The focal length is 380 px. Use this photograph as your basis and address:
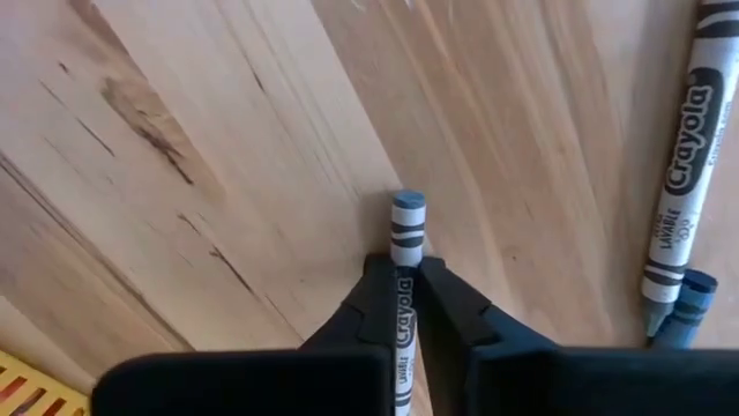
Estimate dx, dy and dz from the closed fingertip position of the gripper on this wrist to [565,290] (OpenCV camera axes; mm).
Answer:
(45, 6, 1)

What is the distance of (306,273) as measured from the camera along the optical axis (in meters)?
0.11

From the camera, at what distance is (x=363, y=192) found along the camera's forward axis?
0.10 meters

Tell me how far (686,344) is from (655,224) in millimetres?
41

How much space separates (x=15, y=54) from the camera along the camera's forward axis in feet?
0.29

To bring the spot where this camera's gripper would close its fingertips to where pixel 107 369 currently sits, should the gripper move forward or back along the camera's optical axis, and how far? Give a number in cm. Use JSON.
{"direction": "forward", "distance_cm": 2.4}

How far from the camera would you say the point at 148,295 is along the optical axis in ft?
0.39

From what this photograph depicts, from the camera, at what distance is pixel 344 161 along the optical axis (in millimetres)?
96

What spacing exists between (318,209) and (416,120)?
35 mm

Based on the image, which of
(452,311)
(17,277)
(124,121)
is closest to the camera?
(452,311)

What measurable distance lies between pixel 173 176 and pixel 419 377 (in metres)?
0.10

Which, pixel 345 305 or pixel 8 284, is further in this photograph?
pixel 8 284

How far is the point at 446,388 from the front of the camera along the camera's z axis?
7.3 centimetres

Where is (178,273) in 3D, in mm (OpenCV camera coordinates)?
(-61, 20, 113)

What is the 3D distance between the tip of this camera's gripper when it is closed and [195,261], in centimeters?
6.5

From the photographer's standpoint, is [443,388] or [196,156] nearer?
[443,388]

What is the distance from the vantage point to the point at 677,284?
9.9cm

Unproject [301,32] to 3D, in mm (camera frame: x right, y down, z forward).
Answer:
(-17, -39, 84)

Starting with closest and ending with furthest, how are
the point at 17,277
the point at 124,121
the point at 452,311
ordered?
the point at 452,311 < the point at 124,121 < the point at 17,277

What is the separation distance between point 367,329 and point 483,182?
0.05m

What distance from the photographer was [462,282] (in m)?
0.09

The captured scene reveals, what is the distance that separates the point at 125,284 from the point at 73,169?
3.8cm

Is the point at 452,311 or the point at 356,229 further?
the point at 356,229

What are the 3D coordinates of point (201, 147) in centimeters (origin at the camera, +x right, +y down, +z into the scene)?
(-4.5, -1.6, 9.6)

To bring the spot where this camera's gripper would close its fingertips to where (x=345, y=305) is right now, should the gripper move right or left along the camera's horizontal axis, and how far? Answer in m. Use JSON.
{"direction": "left", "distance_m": 0.017}

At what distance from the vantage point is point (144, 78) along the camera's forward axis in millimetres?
89

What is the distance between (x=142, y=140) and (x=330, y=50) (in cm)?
5.5
